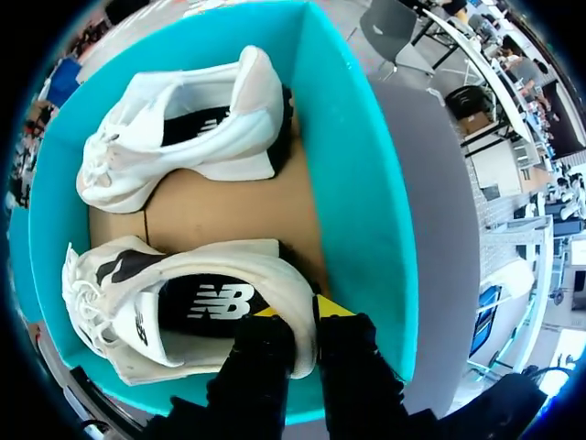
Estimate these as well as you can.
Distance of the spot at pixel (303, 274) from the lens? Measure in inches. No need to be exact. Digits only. 8
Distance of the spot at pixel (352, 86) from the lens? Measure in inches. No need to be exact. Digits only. 3
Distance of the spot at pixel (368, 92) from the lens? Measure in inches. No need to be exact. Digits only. 3
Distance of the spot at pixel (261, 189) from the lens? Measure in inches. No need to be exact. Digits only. 8
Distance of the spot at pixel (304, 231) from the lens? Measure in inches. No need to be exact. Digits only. 8
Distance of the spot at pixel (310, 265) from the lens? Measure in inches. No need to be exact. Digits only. 8
